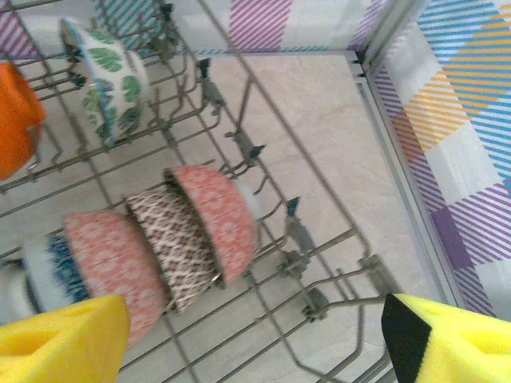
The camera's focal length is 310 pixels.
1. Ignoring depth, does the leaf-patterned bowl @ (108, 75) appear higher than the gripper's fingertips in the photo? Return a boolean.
True
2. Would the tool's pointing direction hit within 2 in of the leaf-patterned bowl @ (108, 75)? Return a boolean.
False
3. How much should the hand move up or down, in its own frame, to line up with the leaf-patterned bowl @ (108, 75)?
Up: 1.8 in
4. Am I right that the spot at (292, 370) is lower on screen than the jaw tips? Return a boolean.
True
